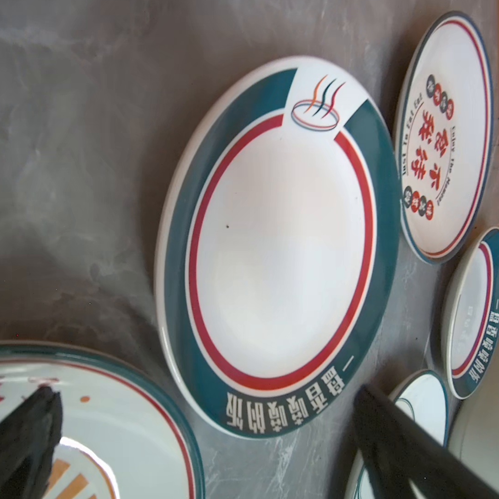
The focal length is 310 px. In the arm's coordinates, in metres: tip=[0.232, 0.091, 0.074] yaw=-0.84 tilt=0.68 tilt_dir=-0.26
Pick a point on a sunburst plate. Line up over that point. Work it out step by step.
Sunburst plate: at (120, 429)
Spot straight below the gripper: (127, 329)
Error right in the image: about -0.009 m
Error up in the image: about -0.034 m
Image right, in the arm's axes = (cos(yaw), sin(yaw)) = (cos(-0.84), sin(-0.84)) = (0.667, -0.745)
Image up, in the arm's axes = (-sin(yaw), cos(yaw)) = (0.745, 0.667)
Move = error right * image right + error up * image up = -0.009 * (0.667, -0.745) + (-0.034) * (0.745, 0.667) = (-0.031, -0.016) m
Goal = tip + move = (0.232, 0.091) + (-0.031, -0.016) = (0.201, 0.075) m
Distance to move = sqrt((-0.031)^2 + (-0.016)^2) = 0.035 m
Lined up already (within 0.02 m)? 0.035 >= 0.02, so no
